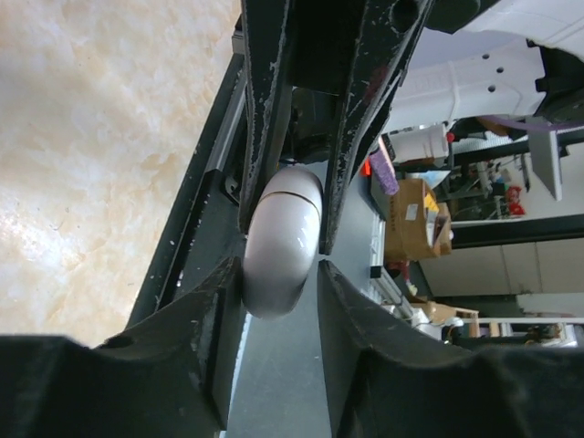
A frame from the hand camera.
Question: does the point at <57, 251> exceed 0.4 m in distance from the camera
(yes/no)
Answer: no

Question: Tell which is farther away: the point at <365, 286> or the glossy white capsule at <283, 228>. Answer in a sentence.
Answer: That's the point at <365, 286>.

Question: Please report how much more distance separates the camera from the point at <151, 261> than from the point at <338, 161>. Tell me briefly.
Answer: 0.241 m farther.

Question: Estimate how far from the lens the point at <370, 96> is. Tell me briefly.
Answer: Roughly 0.126 m.

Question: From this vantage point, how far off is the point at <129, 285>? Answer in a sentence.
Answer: The point at <129, 285> sits about 0.348 m away.

